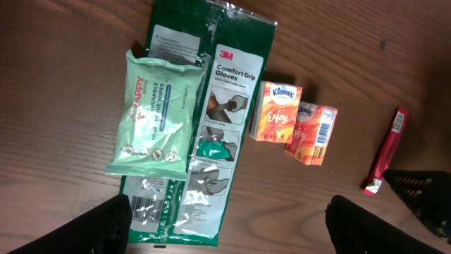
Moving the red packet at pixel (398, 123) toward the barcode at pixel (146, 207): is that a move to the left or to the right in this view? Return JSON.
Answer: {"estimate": "left"}
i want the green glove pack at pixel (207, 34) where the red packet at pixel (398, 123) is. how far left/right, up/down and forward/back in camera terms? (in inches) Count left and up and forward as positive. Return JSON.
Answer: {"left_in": -11.9, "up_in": -3.8, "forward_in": 4.7}
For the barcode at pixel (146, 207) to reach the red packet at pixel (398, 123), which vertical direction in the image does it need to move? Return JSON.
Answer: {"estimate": "up"}
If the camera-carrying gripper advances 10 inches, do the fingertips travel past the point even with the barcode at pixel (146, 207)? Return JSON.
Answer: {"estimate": true}
